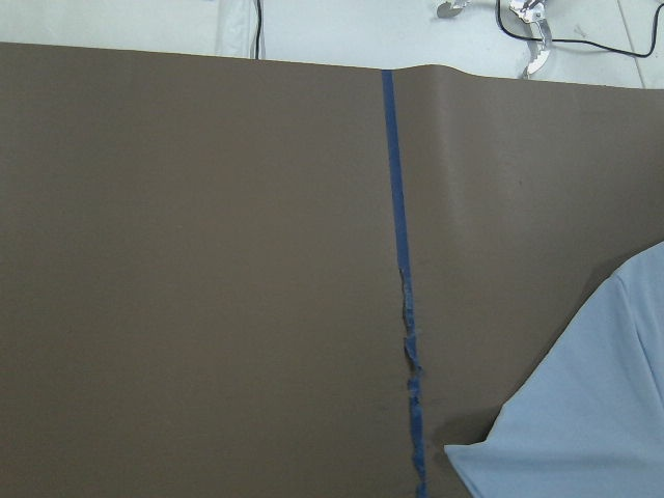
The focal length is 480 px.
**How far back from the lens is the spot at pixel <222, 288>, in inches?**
14.5in.

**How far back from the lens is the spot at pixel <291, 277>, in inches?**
15.0in.

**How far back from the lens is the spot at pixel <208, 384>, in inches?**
13.6in.

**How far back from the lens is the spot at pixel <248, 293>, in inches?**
14.6in.

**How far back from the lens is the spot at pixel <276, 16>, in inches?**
23.2in.

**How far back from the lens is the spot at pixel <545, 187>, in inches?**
17.8in.

